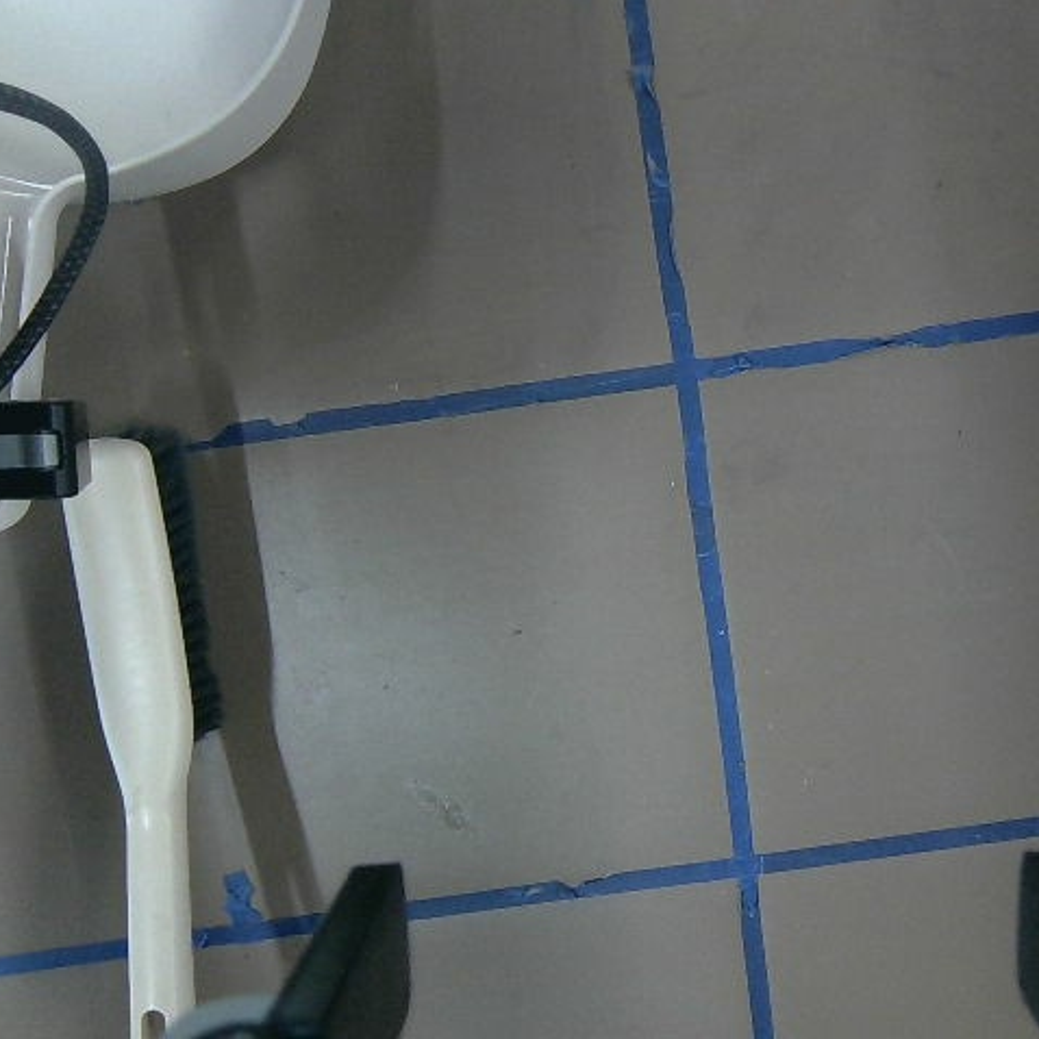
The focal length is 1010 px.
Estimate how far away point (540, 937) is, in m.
0.49
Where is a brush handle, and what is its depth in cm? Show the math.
Pixel: (120, 559)
Opposite edges: (107, 741), (189, 731)
Size in pixels = sqrt((189 - 107)**2 + (741 - 731)**2) = 83 px
Actual size ~ 3.4 cm
Distance from the camera = focal length * actual size / size in pixels = 1010 * 3.4 / 83 = 41.4 cm
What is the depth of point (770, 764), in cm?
48.4
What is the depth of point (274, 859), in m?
0.49
